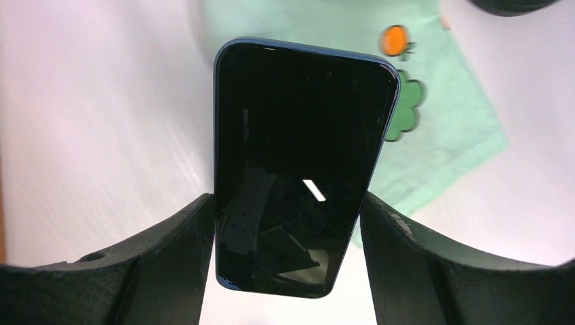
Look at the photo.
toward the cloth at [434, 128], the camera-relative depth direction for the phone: farther
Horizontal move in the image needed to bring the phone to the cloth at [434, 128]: right.
